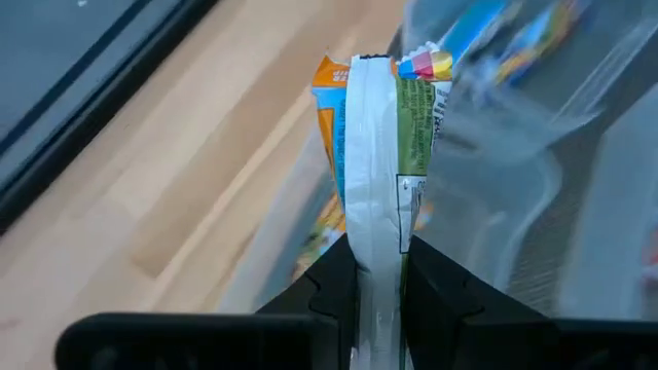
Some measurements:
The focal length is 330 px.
The distance of the spot at (557,225) from the orange-and-green foil-wrapped granola bar near (375,154) is about 9.3 inches.
Of the orange-and-green foil-wrapped granola bar near (375,154) and the spot at (577,84), the more remote from the camera is the spot at (577,84).
The spot at (207,198) lies at a distance from the spot at (577,84) of about 13.4 inches.
